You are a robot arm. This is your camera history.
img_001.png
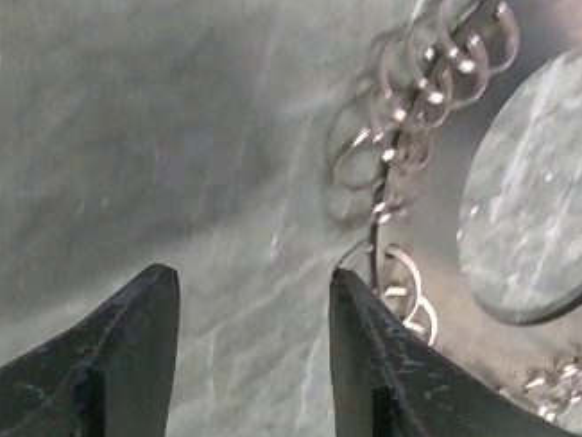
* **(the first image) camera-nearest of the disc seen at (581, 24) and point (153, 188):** point (153, 188)
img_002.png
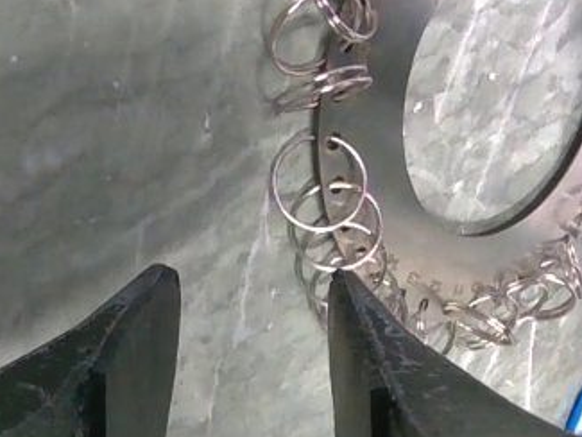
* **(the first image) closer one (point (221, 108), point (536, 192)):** point (221, 108)
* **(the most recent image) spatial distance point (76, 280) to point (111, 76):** 4.3 centimetres
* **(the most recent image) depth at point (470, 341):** 25.5 centimetres
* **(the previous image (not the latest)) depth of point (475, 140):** 20.7 centimetres
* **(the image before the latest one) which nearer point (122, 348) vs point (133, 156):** point (122, 348)
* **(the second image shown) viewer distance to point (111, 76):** 14.8 centimetres
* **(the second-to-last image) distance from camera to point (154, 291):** 12.8 centimetres
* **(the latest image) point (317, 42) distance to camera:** 17.5 centimetres
